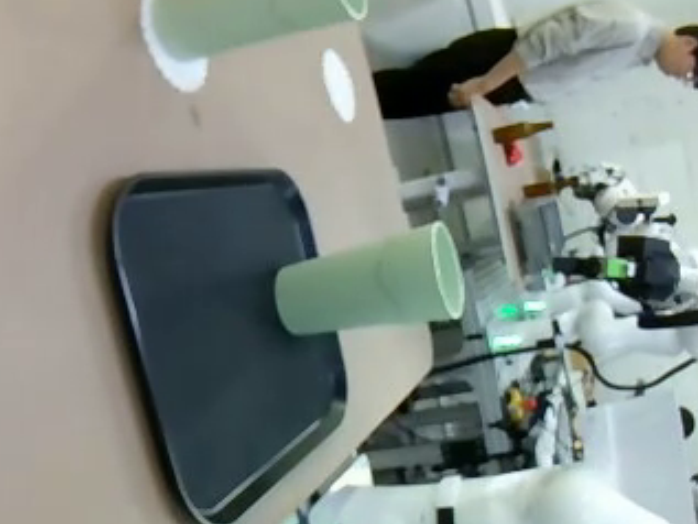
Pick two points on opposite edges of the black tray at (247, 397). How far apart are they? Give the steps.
Real span: about 26.0 cm
Opposite edges: (193, 174), (268, 487)
Apparent span = sqrt((268 - 193)^2 + (487 - 174)^2) = 322 px
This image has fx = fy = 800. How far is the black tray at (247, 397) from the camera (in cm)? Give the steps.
Distance from the camera = focal length * real span / apparent span = 800 * 26.0 / 322 = 64.6 cm
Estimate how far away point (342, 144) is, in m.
0.988
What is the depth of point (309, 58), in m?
0.917
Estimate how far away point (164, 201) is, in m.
0.583
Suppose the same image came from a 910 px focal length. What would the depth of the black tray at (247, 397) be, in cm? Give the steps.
Distance from the camera = focal length * real span / apparent span = 910 * 26.0 / 322 = 73.5 cm
